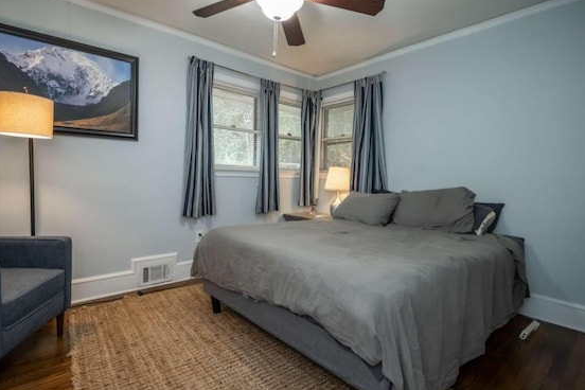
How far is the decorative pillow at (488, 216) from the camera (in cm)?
247.7
